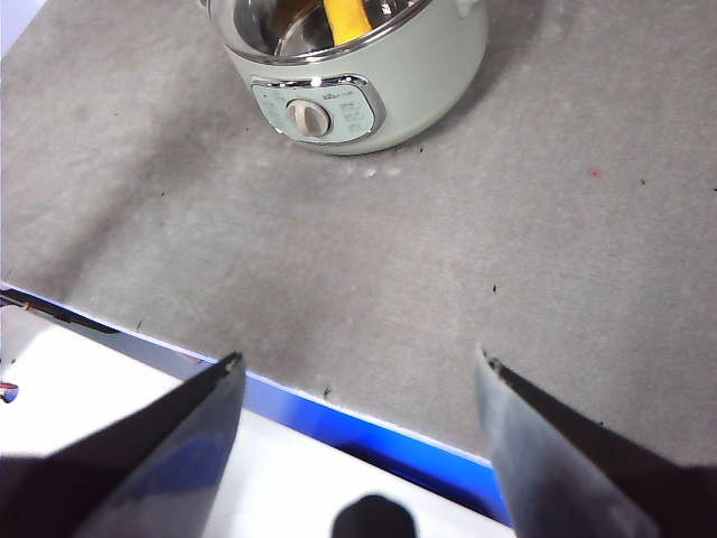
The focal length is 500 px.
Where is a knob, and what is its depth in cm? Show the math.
Pixel: (312, 120)
Opposite edges: (292, 100), (325, 133)
Apparent span = √((325 - 292)² + (133 - 100)²) = 47 px
True span ≈ 3.9 cm
Depth = focal length · true span / apparent span = 500 · 3.9 / 47 = 41.5 cm
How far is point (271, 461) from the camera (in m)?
0.410
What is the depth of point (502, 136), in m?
0.471
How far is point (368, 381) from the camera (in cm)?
41.0
